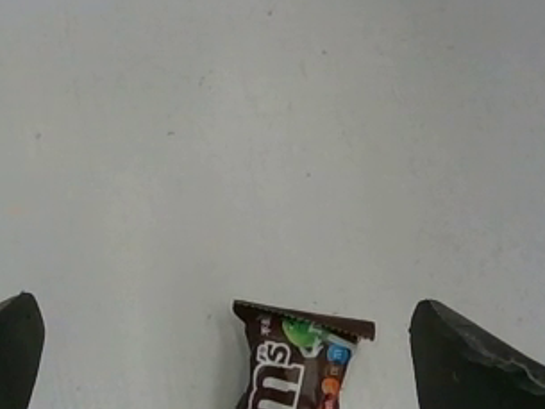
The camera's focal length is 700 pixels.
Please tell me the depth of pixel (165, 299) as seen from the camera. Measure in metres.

0.322 metres

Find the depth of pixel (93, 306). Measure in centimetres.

31.8 centimetres

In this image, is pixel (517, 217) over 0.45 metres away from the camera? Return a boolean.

false

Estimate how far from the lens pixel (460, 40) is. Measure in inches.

15.2 inches

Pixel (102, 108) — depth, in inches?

14.0 inches

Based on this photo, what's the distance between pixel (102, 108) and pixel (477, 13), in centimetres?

21.1 centimetres

